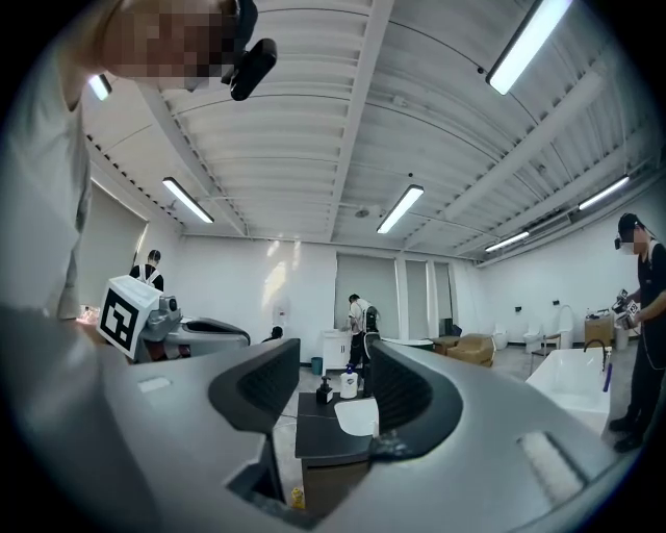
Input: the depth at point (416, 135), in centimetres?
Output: 122.5 centimetres.
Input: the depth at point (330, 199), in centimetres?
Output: 238.1 centimetres.
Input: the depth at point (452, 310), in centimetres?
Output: 377.3 centimetres.
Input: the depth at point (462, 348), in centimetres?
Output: 230.1 centimetres.
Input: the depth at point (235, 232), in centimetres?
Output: 336.0 centimetres.
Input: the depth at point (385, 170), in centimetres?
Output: 173.4 centimetres.
